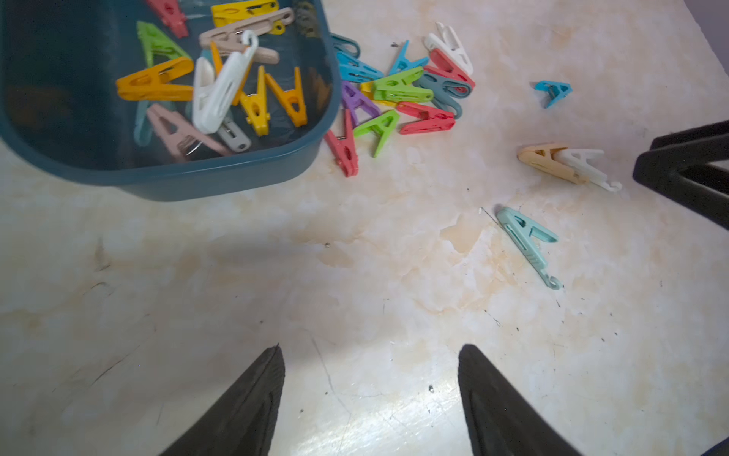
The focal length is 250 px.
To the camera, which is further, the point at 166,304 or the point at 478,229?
the point at 478,229

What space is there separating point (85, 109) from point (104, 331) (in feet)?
0.418

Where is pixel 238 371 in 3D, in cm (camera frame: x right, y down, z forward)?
(-8.1, 9.0, 16.3)

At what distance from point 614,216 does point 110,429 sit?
445mm

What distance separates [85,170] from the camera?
11.4 cm

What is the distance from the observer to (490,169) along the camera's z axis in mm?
251

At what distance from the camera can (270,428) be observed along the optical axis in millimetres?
87

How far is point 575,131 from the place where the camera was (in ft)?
0.960

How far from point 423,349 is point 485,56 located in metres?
0.299

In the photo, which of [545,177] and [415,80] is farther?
[545,177]

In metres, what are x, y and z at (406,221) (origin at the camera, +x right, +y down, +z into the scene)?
(0.034, 0.000, 0.216)

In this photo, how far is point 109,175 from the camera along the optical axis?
0.379ft

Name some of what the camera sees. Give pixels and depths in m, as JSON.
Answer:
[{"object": "white peg", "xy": [586, 169], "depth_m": 0.264}, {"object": "blue peg", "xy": [553, 92], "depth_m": 0.296}, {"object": "beige peg", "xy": [546, 162], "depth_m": 0.253}]

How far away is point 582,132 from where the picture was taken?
11.63 inches

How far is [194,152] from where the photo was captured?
175 millimetres

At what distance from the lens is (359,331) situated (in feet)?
0.609

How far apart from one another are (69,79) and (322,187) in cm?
15.9
